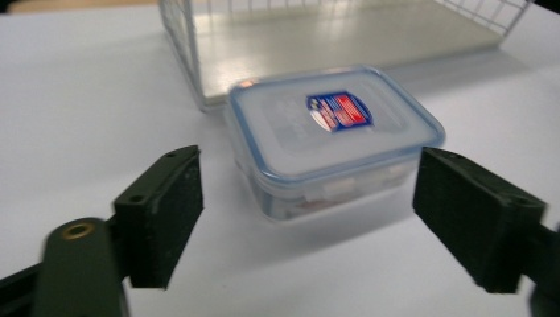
the spot at pixel (52, 139) or the spot at pixel (354, 128) farther away - the spot at pixel (52, 139)
nearest to cam (the spot at pixel (206, 264)|the spot at pixel (242, 201)) - the spot at pixel (206, 264)
the container at (333, 135) depth value - 6.2 inches
depth to the spot at pixel (394, 263) - 6.6 inches
